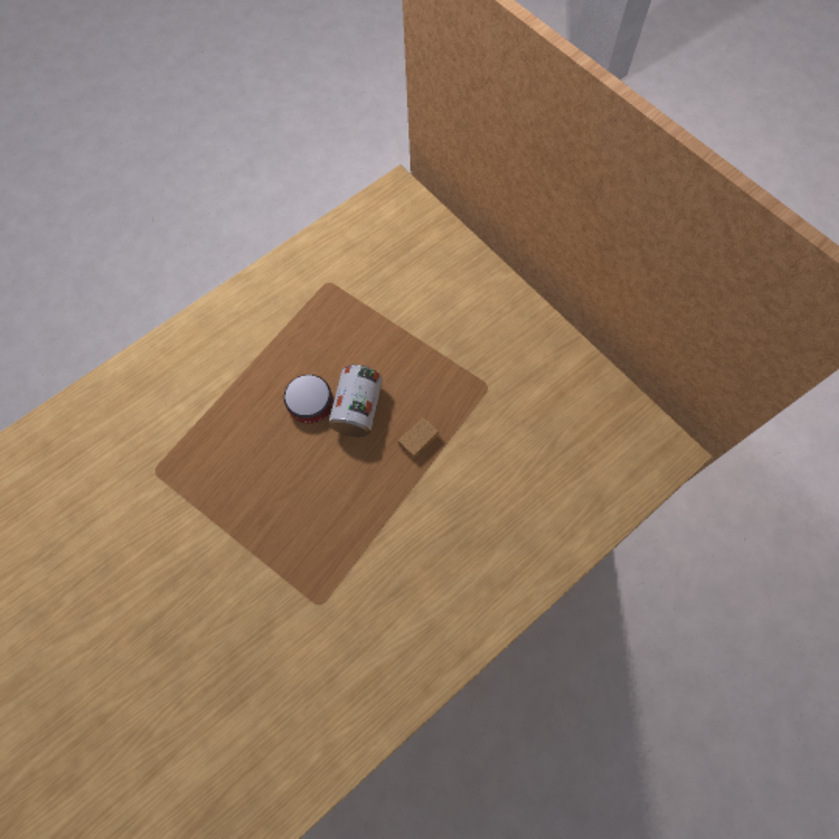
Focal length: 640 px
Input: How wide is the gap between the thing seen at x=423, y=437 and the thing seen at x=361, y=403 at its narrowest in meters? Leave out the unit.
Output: 0.050
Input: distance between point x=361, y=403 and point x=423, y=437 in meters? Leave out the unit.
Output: 0.124
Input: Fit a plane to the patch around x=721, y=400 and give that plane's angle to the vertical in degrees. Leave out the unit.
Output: 0
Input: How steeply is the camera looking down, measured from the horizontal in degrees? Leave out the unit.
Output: 69
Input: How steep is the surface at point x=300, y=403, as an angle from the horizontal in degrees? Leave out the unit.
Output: 0
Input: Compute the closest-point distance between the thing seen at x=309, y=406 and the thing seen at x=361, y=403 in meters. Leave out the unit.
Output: 0.010
